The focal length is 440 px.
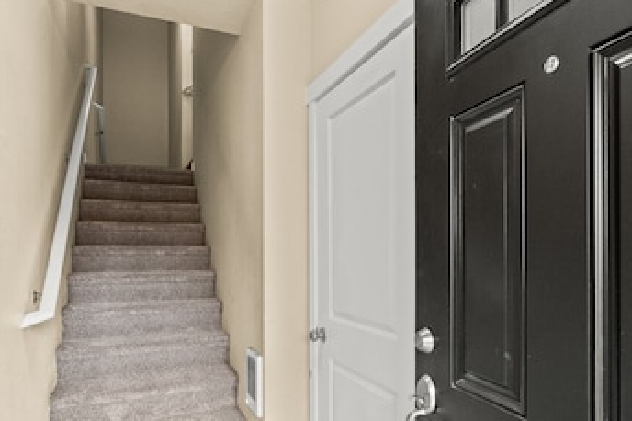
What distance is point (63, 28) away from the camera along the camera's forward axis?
252 cm

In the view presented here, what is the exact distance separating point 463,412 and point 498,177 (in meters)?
0.50

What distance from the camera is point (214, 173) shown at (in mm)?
3099

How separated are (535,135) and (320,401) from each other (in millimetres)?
1587

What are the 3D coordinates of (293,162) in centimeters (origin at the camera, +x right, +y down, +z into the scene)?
(-11, -23, 209)

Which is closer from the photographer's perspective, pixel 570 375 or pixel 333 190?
pixel 570 375

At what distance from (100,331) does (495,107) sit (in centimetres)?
254

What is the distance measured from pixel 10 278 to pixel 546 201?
1.60 m

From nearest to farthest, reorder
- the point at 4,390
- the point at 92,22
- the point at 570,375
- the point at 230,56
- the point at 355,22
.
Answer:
the point at 570,375 → the point at 4,390 → the point at 355,22 → the point at 230,56 → the point at 92,22

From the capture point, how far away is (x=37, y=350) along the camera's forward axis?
6.08 feet

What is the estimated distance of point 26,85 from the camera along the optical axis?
5.62 ft

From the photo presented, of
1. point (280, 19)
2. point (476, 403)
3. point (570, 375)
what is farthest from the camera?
point (280, 19)

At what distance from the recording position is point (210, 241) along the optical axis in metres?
3.24

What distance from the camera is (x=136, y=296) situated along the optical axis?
2.83m

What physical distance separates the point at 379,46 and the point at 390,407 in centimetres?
122

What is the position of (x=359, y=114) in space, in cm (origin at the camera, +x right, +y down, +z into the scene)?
(17, -36, 167)

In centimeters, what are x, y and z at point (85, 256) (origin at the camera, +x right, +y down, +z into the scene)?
(-153, 31, 295)

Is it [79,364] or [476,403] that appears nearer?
[476,403]

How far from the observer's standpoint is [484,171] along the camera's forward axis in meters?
0.89

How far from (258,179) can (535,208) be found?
5.01 ft

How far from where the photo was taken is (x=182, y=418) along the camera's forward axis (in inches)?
89.8

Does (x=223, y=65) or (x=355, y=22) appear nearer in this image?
(x=355, y=22)

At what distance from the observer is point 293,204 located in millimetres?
2084
